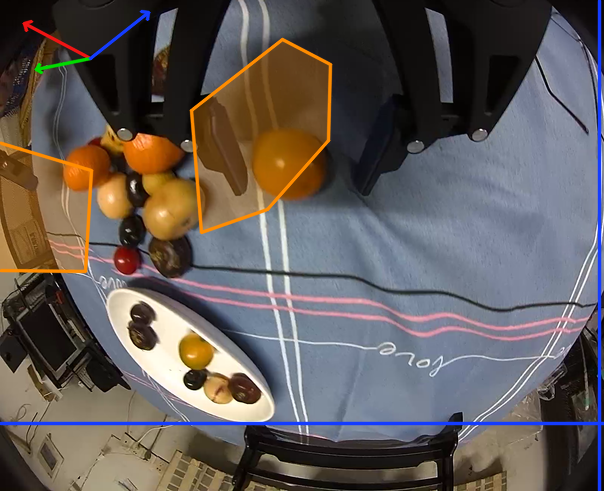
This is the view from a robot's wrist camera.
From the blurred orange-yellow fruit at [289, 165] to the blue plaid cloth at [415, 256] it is 3.7 inches.
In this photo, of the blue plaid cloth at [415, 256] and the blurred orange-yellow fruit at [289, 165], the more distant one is the blue plaid cloth.
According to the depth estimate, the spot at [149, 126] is 2.5 inches from the camera.
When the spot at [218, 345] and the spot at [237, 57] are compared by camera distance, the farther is the spot at [218, 345].
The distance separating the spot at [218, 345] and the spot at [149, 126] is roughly 6.6 inches.
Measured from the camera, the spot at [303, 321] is 7.3 inches away.
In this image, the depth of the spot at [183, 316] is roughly 6.8 inches.
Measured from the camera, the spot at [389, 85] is 3.7 inches away.
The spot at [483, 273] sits 4.8 inches from the camera.
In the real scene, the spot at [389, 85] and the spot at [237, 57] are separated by 3.6 inches, point to point.
